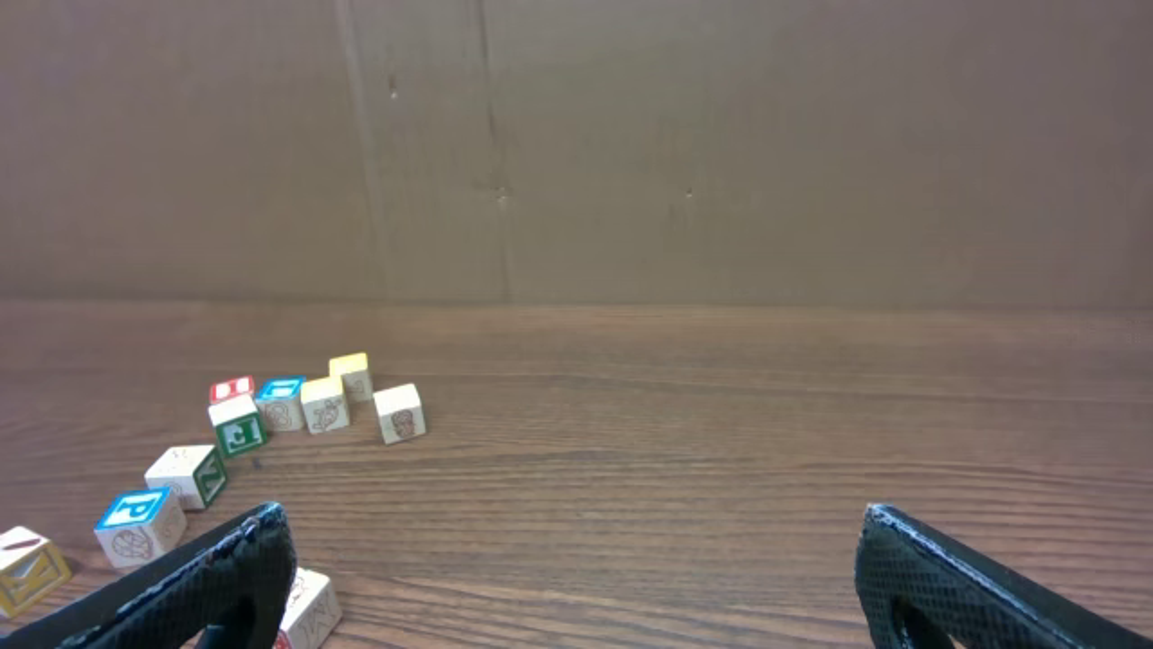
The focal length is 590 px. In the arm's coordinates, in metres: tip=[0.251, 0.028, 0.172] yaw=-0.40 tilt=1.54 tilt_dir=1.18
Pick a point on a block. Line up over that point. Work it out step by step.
Block: pixel (141, 523)
Going straight down, the gripper lands: below the image
Offset right in the image: about -0.254 m
Offset up in the image: about 0.171 m
Image right, in the arm's axes = (cos(yaw), sin(yaw)) = (cos(-0.40), sin(-0.40)) = (0.921, -0.389)
Image up, in the arm's axes = (-sin(yaw), cos(yaw)) = (0.389, 0.921)
Move = offset right * image right + offset up * image up = -0.254 * (0.921, -0.389) + 0.171 * (0.389, 0.921) = (-0.167, 0.256) m
Goal = tip + move = (0.251, 0.028) + (-0.167, 0.256) = (0.084, 0.284) m
Distance to move = sqrt((-0.167)^2 + 0.256^2) = 0.306 m
Lined up to begin with (within 0.02 m)? 0.306 >= 0.02, so no
